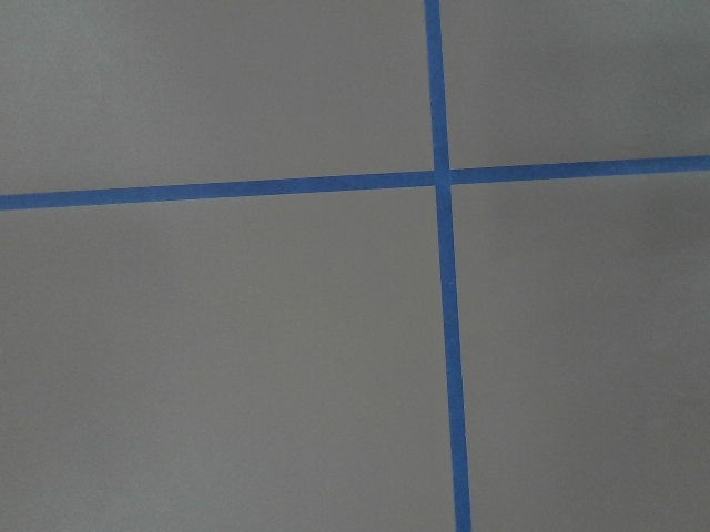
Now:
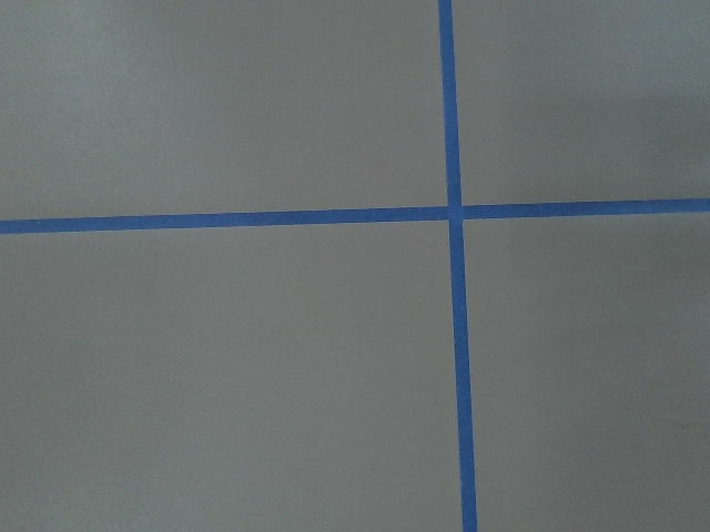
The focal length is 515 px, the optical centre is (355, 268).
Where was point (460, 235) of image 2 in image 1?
[448, 202]
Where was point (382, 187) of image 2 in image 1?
[360, 152]
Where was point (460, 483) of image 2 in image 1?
[452, 470]
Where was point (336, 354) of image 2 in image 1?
[315, 336]
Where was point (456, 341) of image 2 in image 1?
[445, 319]
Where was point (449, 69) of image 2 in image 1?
[433, 15]
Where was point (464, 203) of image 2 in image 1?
[451, 166]
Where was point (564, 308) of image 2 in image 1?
[562, 280]
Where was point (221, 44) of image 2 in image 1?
out of view
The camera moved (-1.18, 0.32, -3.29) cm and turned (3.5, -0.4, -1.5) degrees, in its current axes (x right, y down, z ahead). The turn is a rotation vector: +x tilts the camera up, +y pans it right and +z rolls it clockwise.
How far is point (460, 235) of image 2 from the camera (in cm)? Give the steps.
Same point in image 1: (448, 202)
Lens distortion: small
Corrected for the turn = (448, 202) rotated by (-3.5, 0.4, 1.5) degrees = (452, 236)
Disparity in x = 452 - 460 = -8 px, too small to triangulate
Depth by eye ≈ 36.6 cm
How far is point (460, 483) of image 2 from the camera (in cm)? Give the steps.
Same point in image 1: (452, 470)
Lens distortion: small
Corrected for the turn = (452, 470) rotated by (-3.5, 0.4, 1.5) degrees = (452, 510)
Disparity in y = 510 - 483 = 27 px
Pixels from centre = 510 - 268 = 242 px
Depth = (focal length · move down - pixels from centre · move ahead) / disparity = (515 · 0.32 - 242 · (-3.29)) / 27 = (164.8 - (-796.18)) / 27 = 960.98 / 27 = 35.6 cm
